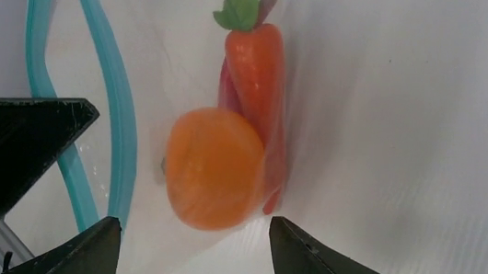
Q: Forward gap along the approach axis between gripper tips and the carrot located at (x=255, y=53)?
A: 14.1cm
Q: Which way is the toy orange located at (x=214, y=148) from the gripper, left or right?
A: Right
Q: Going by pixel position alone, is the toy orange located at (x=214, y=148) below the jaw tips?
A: No
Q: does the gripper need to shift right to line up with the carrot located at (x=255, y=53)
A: Yes
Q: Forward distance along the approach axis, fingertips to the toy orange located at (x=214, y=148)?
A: 7.8cm
